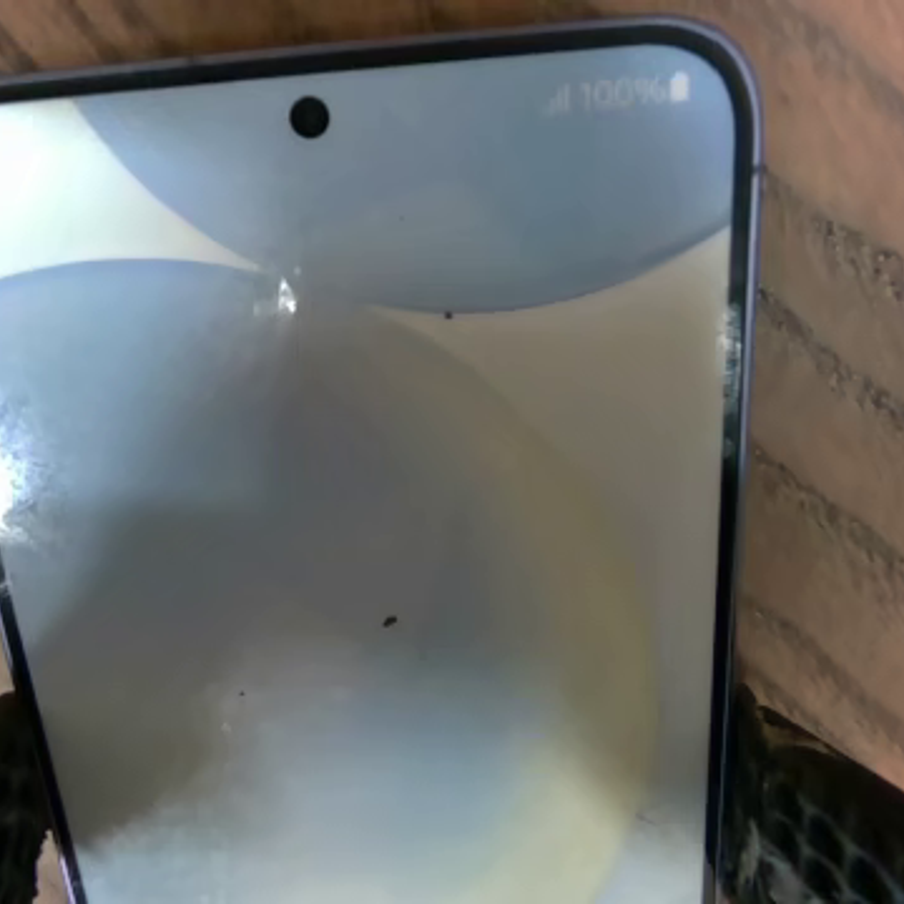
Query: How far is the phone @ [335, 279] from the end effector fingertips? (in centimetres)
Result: 5.5 centimetres
